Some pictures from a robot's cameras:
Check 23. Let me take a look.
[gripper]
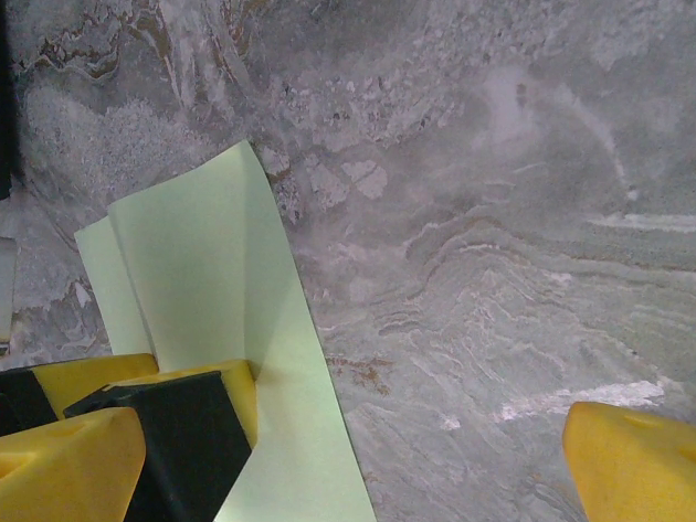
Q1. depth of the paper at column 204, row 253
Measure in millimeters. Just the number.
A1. 199

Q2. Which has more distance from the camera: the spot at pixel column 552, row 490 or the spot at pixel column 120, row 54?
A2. spot at pixel column 120, row 54

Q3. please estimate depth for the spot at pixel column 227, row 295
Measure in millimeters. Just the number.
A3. 197

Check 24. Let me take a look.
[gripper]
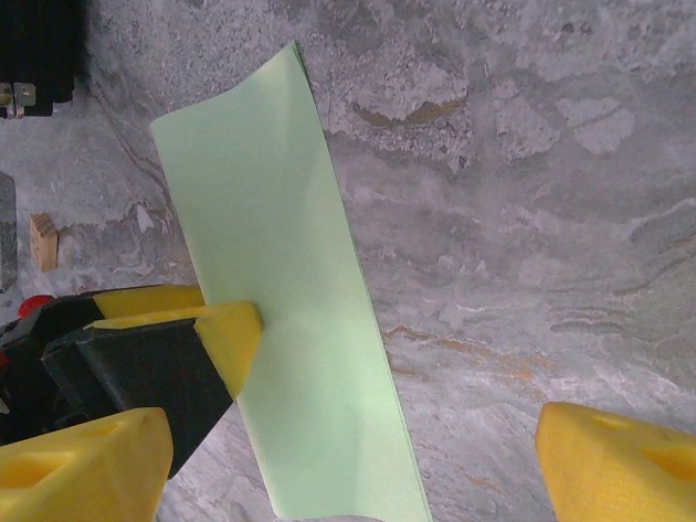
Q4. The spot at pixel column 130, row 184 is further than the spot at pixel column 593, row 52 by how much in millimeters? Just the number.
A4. 178

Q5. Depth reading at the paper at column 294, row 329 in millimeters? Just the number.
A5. 196

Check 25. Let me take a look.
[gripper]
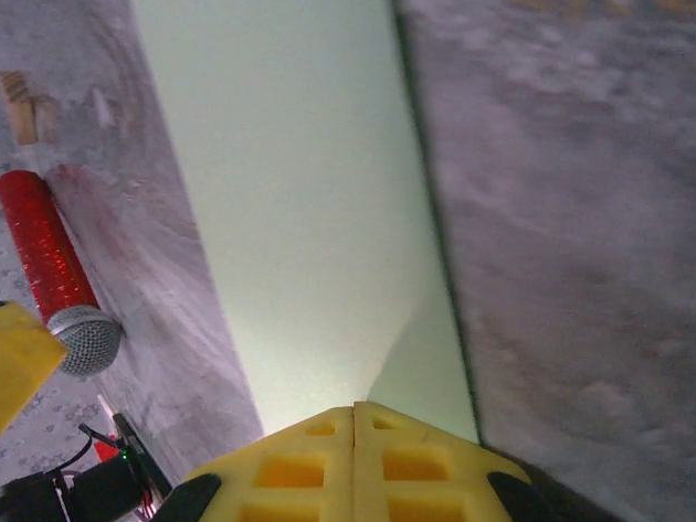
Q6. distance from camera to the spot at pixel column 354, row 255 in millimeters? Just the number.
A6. 85

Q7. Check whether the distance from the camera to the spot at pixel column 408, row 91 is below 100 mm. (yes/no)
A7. Yes

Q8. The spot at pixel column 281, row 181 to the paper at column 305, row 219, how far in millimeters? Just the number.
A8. 11

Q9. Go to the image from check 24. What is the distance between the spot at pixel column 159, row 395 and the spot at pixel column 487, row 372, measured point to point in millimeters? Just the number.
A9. 110

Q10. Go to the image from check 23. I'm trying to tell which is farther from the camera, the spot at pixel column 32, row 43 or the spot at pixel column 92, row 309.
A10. spot at pixel column 92, row 309

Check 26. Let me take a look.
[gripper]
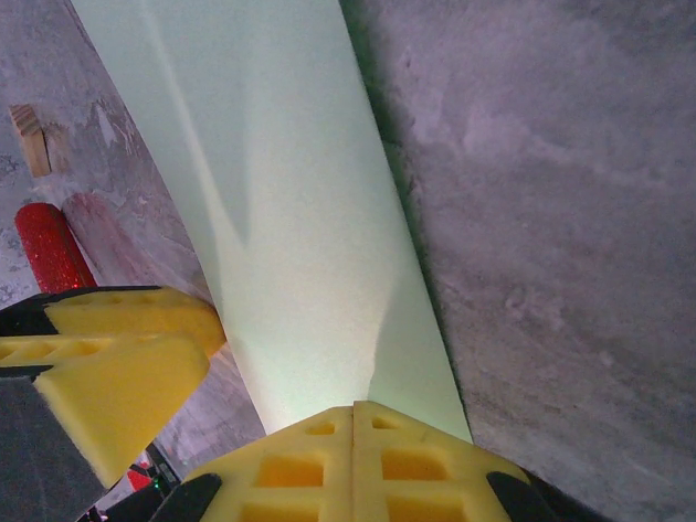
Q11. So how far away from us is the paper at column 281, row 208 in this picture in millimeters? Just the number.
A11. 90

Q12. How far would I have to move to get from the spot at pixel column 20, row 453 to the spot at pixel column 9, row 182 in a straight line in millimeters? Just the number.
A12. 652

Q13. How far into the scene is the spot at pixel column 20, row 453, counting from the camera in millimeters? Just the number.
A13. 106

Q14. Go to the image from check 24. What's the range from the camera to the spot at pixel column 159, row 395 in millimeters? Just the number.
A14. 148

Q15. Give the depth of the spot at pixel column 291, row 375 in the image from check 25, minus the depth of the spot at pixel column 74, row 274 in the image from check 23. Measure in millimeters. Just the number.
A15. -175

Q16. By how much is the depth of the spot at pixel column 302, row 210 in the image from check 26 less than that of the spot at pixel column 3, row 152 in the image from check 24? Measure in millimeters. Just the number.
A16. 388

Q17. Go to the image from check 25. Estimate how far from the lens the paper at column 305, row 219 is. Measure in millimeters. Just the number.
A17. 94

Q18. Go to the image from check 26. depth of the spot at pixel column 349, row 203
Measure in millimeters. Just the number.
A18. 72

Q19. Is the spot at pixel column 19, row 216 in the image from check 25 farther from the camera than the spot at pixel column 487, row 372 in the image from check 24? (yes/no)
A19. Yes

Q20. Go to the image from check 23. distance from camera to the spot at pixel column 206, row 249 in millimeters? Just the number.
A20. 198

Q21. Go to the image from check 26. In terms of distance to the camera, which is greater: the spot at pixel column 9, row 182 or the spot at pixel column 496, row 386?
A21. spot at pixel column 9, row 182

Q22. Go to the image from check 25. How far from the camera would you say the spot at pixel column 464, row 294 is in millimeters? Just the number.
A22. 67

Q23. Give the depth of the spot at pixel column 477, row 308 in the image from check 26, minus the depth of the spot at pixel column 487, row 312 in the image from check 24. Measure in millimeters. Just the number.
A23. -68

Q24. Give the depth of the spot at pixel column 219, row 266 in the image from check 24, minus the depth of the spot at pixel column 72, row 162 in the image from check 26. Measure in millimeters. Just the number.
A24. -53

